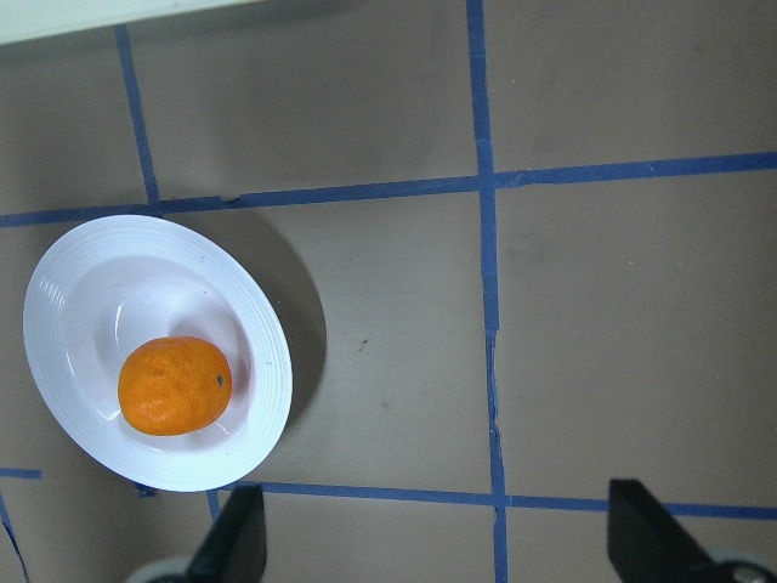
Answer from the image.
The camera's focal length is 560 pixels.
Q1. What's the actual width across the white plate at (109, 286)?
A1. Looks like 219 mm.

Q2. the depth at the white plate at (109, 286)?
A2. Depth: 424 mm.

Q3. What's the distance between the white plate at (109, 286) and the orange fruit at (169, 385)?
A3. Roughly 101 mm in a straight line.

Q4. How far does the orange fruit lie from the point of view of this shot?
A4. Its depth is about 381 mm.

